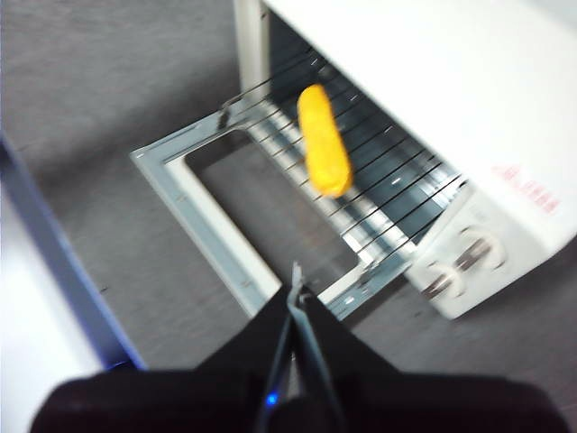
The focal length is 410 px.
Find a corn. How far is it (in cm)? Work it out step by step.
Position in the image: (325, 153)
Edges: (304, 147), (341, 136)
Size in the image = sqrt((341 - 304)**2 + (147 - 136)**2) = 39 px
Actual size ~ 3.8 cm
Depth = focal length * actual size / size in the image = 410 * 3.8 / 39 = 39.9 cm
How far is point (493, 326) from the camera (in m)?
0.436
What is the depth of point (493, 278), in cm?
31.9
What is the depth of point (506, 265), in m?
0.300
